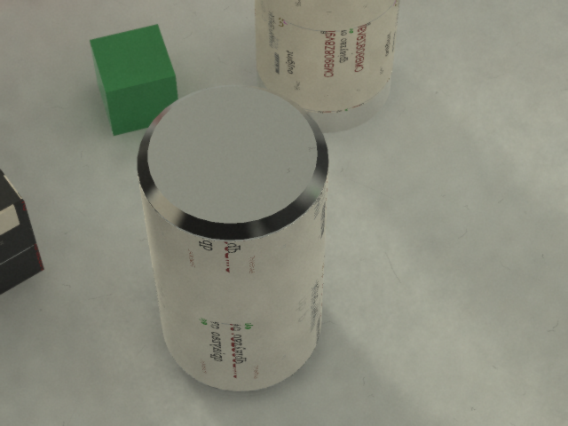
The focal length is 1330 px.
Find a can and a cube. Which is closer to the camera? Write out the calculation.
Can: at (236, 232), depth ~ 43.8 cm
Cube: at (134, 77), depth ~ 58.8 cm
Compare the depths: 43.8 < 58.8
Answer: can
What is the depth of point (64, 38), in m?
0.642
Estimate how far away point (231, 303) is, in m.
0.473
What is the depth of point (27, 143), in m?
0.607
